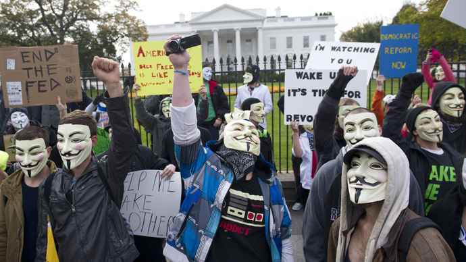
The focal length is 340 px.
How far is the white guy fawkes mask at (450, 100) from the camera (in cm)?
385.9
